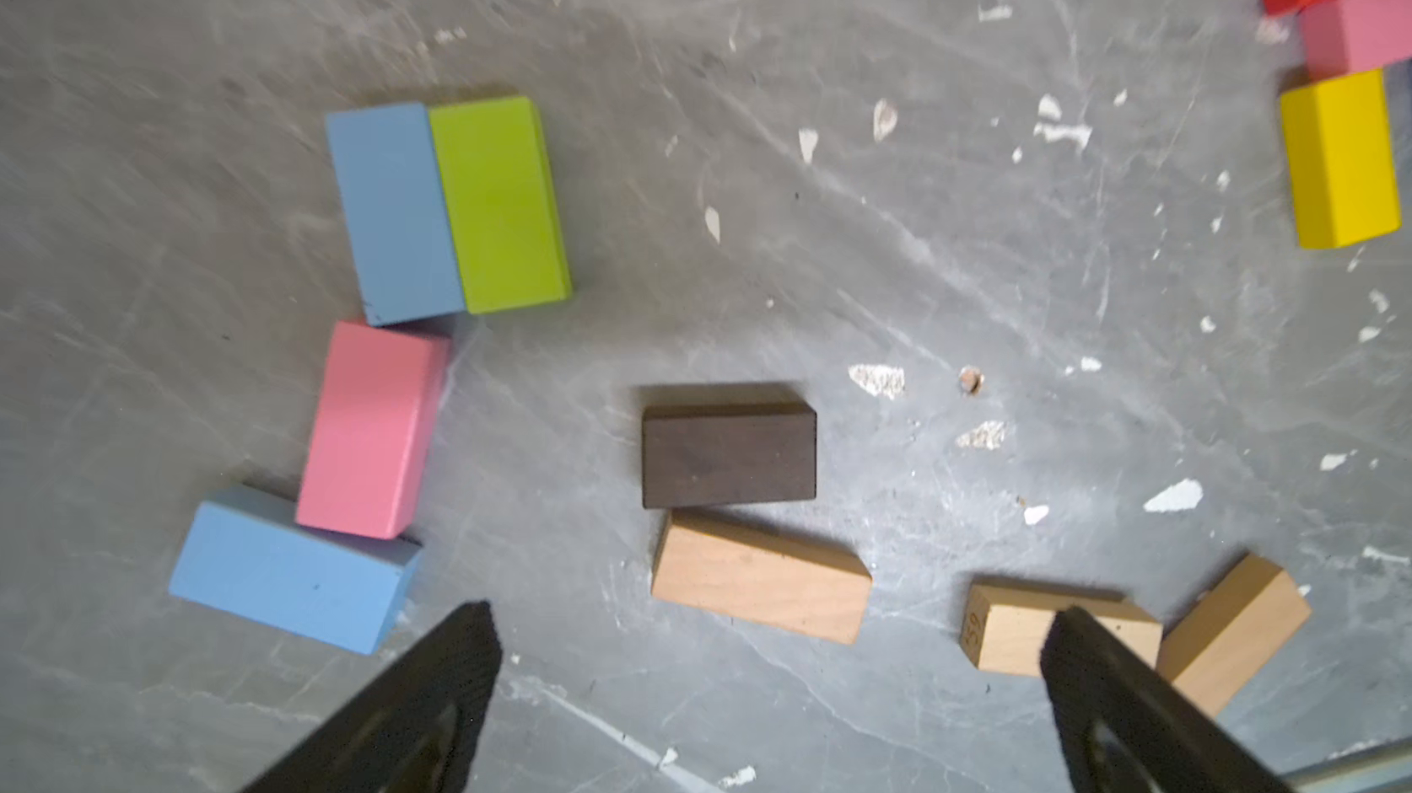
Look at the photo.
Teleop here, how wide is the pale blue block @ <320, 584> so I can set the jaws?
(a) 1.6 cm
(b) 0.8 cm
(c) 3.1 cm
(c) 3.1 cm
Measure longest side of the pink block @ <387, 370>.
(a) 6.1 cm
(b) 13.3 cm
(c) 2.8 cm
(a) 6.1 cm
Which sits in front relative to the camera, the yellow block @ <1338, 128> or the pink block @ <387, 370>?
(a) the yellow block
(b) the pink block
(b) the pink block
